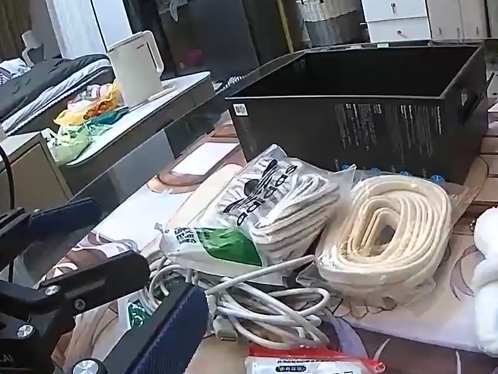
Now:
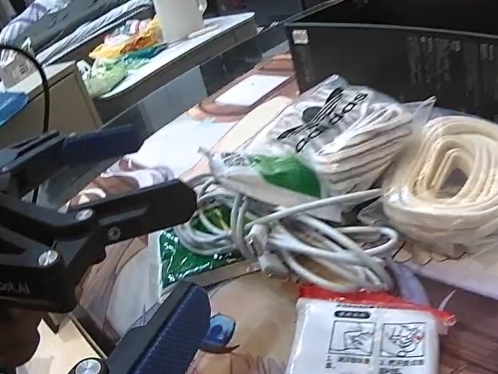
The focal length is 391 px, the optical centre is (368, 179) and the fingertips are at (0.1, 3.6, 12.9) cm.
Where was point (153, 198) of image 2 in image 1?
[109, 270]
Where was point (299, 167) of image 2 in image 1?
[242, 238]
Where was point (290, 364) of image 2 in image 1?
out of view
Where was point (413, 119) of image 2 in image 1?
[339, 186]
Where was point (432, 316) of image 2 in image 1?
[361, 365]
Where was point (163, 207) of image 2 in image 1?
[119, 279]
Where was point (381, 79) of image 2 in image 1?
[317, 143]
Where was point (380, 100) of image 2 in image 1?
[308, 171]
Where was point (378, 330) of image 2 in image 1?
out of view
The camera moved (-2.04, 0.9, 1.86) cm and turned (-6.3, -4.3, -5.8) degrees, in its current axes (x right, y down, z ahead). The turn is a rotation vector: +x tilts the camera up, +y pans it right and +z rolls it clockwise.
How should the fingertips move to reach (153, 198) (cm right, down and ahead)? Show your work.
In image 1: (109, 270)
Lens distortion: too large to triangulate
Estimated depth ≈ 13.6 cm
Right of the camera ≈ -8.4 cm
Down from the camera ≈ 0.7 cm
Offset = (right, down, depth) - fingertips = (-8.4, 0.7, 13.6) - (0.1, 3.6, 12.9) = (-8.5, -2.9, 0.7) cm
Would closing now pinch that exact spot? no
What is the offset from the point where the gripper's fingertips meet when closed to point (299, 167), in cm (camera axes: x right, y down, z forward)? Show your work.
In image 1: (242, 238)
Lens distortion: too large to triangulate
Estimated depth ≈ 18.3 cm
Right of the camera = (x - centre x) · depth / focal length = (299 - 368) · 18.3 / 391 = -3.2 cm
Down from the camera = (y - centre y) · depth / focal length = (167 - 179) · 18.3 / 391 = -0.6 cm
Offset = (right, down, depth) - fingertips = (-3.2, -0.6, 18.3) - (0.1, 3.6, 12.9) = (-3.3, -4.2, 5.4) cm
Would closing now pinch that exact spot? no
